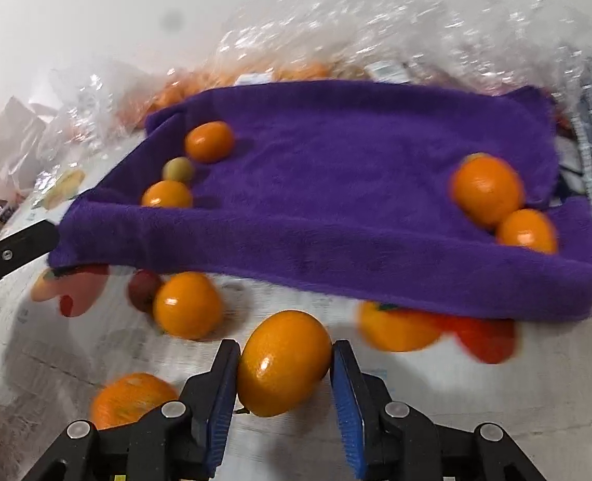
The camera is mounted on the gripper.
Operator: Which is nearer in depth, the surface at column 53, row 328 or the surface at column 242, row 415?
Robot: surface at column 242, row 415
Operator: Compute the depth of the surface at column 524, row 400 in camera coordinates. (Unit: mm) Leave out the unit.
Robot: 101
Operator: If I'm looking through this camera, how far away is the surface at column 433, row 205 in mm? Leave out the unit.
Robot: 186
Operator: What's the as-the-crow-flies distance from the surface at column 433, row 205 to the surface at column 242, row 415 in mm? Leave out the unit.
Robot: 160
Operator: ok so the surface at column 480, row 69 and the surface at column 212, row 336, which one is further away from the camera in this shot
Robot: surface at column 480, row 69
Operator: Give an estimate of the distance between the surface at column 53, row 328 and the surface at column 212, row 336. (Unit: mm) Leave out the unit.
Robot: 123
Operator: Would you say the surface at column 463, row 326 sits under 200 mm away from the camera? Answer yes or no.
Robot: Yes
